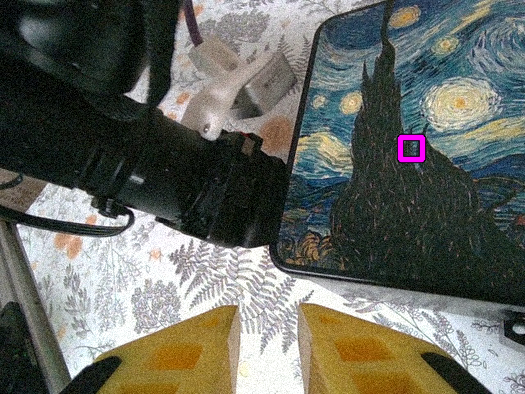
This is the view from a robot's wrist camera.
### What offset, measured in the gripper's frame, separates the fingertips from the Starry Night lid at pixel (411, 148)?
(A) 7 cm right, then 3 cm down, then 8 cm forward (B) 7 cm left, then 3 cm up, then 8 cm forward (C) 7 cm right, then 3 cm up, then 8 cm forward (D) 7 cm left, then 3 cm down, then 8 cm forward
C

